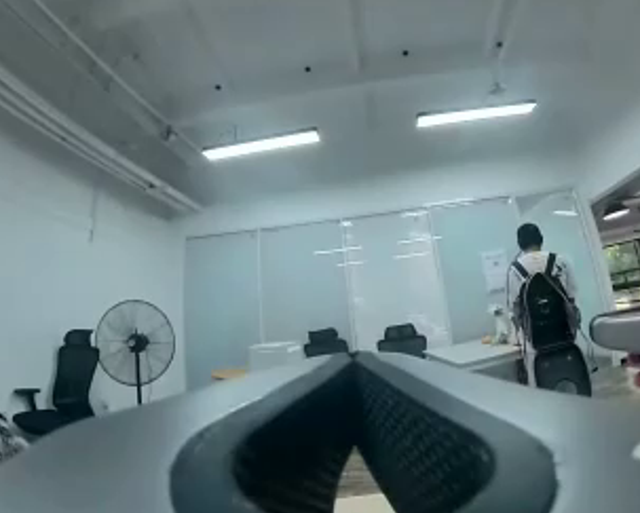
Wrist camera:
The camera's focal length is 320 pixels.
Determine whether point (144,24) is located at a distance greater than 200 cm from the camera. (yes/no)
Yes.
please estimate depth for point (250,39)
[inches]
Close to 110.2 in.
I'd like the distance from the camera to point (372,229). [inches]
The camera is 158.5 in from point (372,229).
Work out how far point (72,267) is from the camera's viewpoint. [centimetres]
Somewhere near 285.1 cm.
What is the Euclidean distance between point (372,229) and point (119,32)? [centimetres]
The distance is about 366.6 cm.
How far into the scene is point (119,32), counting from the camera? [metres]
I'd estimate 2.500 m.
